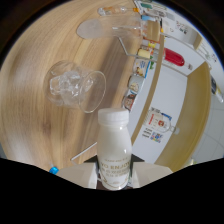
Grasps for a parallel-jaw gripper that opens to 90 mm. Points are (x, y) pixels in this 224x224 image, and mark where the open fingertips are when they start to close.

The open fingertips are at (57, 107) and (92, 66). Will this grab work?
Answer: Yes

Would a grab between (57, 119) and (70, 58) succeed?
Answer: No

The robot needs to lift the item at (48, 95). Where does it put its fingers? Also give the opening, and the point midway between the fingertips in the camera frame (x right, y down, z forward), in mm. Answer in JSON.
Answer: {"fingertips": [[67, 113], [86, 60]], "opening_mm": 87, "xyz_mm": [-54, -38, 119]}

